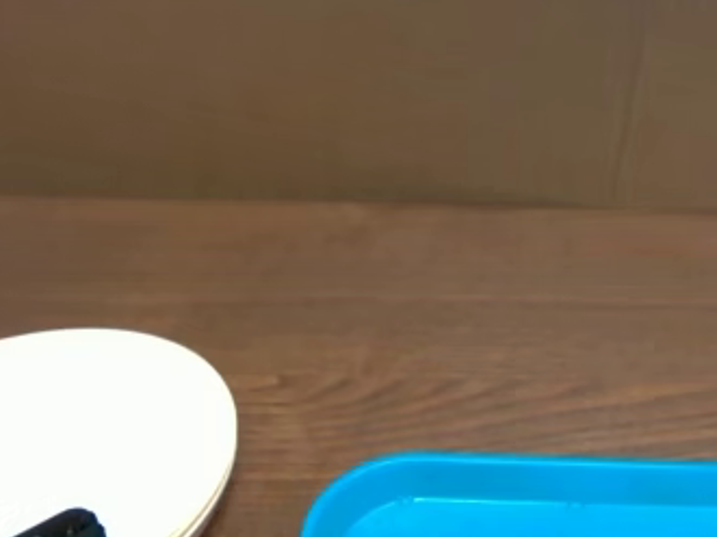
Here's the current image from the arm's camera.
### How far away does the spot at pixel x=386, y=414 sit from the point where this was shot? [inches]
15 in, roughly.

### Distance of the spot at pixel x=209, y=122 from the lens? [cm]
It's roughly 61 cm from the lens.

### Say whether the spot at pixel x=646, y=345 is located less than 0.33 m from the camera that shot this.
No.

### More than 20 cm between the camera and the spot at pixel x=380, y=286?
Yes.

